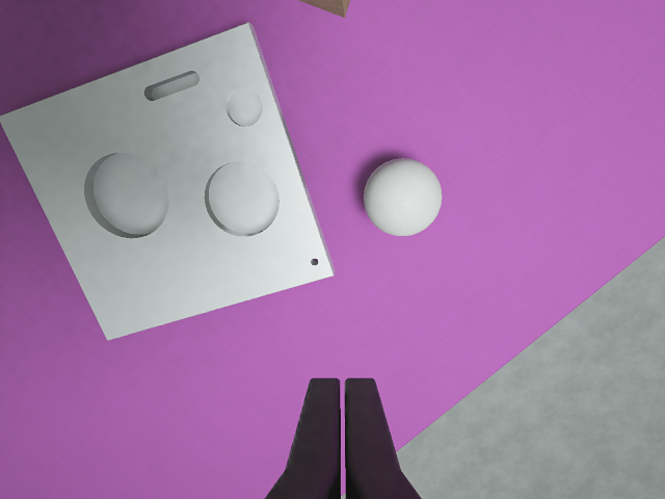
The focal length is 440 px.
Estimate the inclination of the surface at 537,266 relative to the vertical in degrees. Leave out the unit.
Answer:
90
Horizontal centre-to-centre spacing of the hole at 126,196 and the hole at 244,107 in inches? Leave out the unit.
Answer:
3.5
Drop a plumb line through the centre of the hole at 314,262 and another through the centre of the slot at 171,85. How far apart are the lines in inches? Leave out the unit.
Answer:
5.0
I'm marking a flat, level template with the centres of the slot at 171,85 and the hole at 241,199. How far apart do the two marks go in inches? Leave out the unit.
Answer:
2.9
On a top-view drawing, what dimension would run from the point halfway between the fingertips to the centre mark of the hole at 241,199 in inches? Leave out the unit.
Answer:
2.7
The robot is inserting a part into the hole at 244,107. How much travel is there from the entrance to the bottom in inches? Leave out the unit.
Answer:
0.2
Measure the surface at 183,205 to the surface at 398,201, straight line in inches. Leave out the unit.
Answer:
5.1
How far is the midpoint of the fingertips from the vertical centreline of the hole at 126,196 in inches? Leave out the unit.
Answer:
5.4
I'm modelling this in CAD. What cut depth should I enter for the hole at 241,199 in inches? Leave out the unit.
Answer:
0.3
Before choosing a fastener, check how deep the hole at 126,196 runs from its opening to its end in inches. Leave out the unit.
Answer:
0.4
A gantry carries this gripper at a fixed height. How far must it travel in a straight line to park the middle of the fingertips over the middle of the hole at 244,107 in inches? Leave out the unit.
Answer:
3.7
